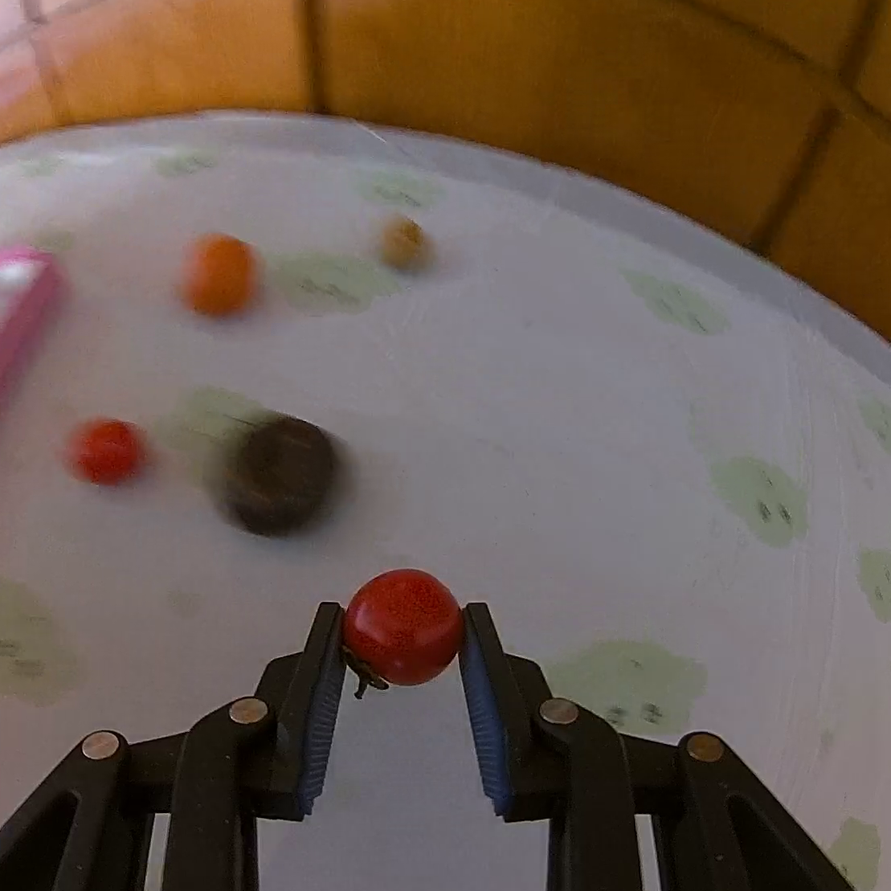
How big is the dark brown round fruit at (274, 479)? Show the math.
Real span ≈ 4.4 cm
Edges: (256, 534), (295, 418)
Span in pixels = √((295 − 256)² + (534 − 418)²) = 122 px
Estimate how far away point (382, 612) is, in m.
0.106
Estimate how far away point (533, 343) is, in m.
0.217
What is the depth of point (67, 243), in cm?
25.0
